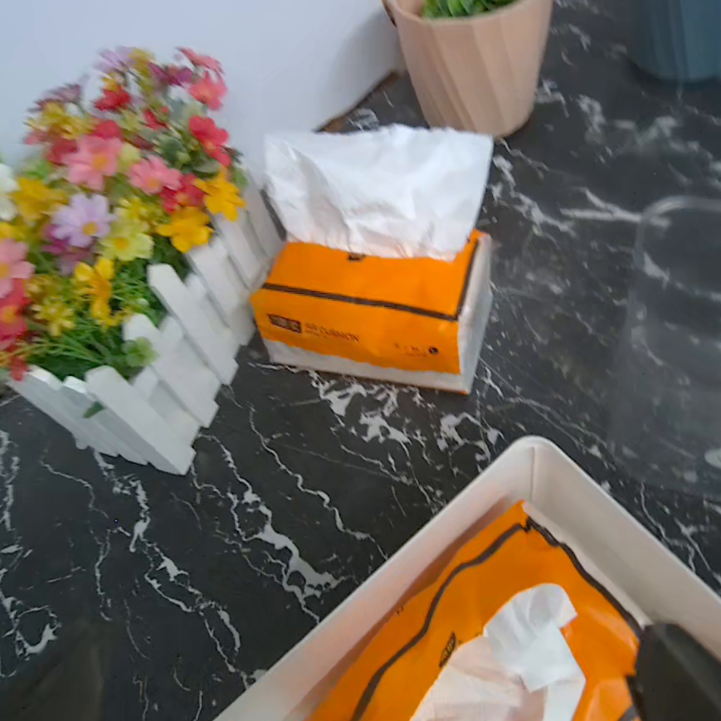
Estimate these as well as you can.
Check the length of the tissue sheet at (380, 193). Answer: Estimated 5.5 inches.
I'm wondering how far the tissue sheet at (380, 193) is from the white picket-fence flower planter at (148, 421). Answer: Somewhere around 8.0 inches.
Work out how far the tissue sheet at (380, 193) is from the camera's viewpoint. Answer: It's about 13.9 inches away.
